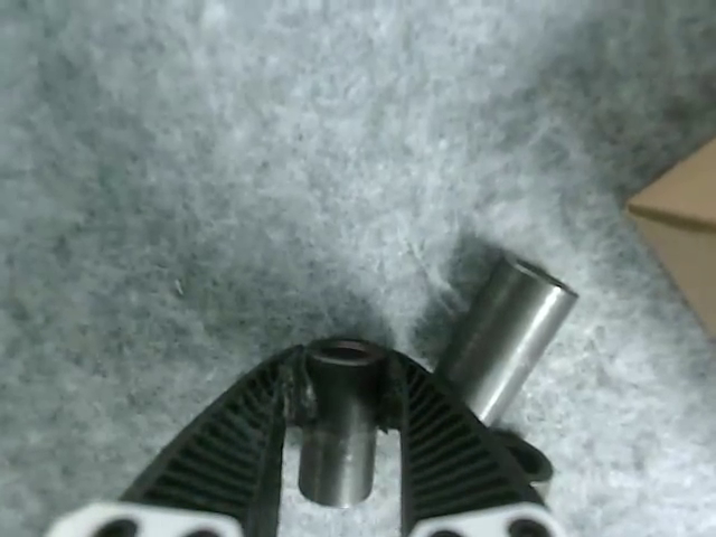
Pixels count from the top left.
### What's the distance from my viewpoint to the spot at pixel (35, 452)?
135 millimetres.

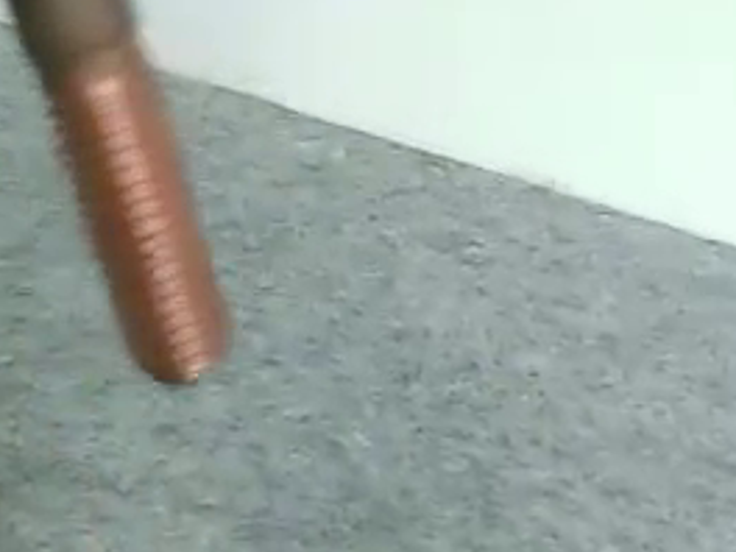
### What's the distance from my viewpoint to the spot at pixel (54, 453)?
310 millimetres.

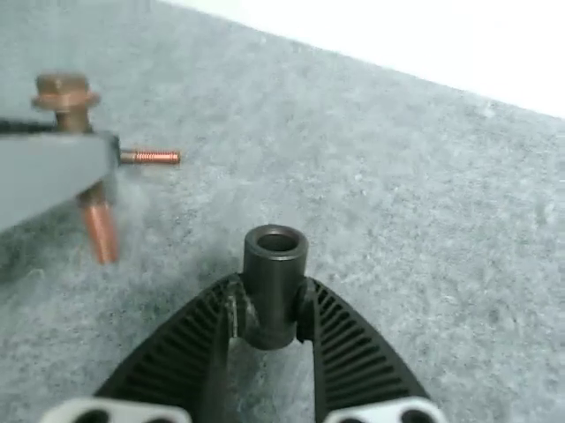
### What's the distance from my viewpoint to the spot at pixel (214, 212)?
237 millimetres.

